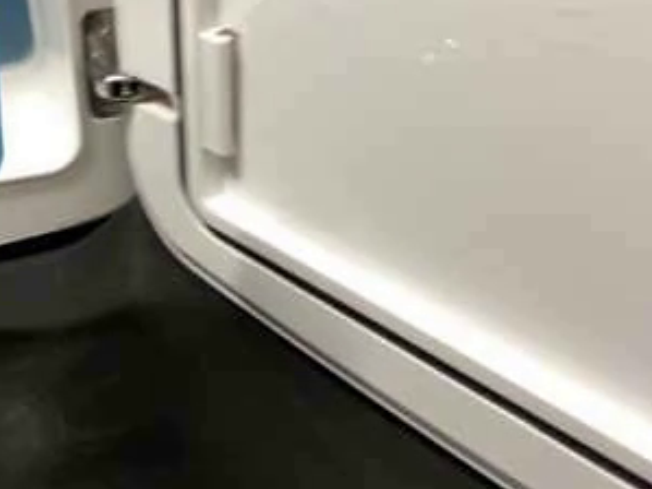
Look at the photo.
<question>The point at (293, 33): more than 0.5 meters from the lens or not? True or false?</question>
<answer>False.</answer>
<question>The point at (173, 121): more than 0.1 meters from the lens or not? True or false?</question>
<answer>True.</answer>
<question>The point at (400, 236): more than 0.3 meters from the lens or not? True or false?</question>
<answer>False.</answer>
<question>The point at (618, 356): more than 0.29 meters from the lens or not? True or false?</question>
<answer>False.</answer>
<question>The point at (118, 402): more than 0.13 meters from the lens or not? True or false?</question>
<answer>True.</answer>
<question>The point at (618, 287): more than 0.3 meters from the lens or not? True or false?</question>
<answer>False.</answer>
